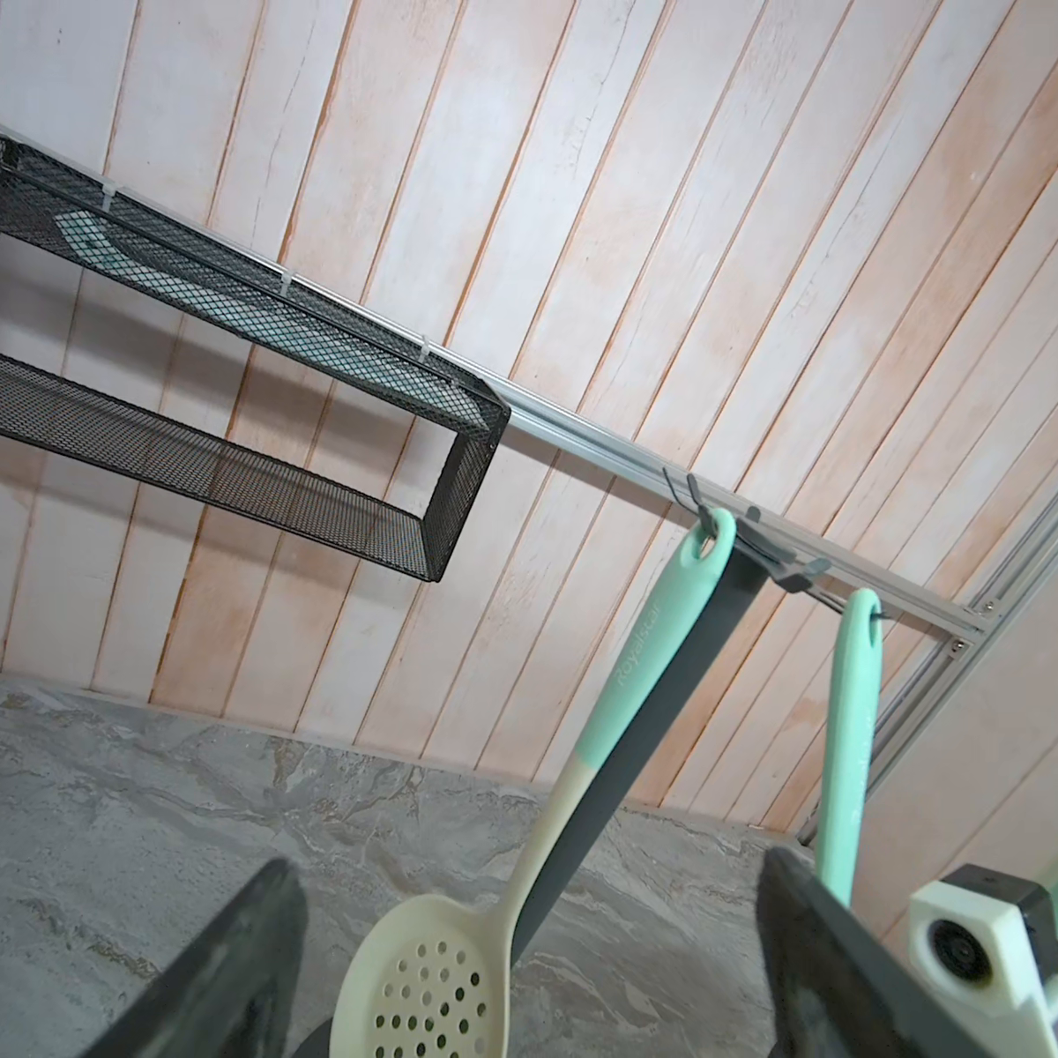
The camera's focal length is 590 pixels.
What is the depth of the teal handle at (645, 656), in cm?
22.0
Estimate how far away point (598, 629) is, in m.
0.662
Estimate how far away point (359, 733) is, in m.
0.630
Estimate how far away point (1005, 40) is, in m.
0.523
